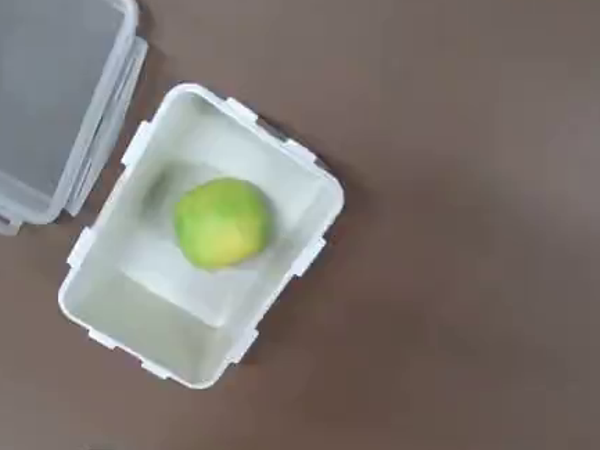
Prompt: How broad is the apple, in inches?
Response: Around 3.3 in

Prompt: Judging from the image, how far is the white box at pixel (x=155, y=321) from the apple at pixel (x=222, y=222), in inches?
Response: Around 4.9 in

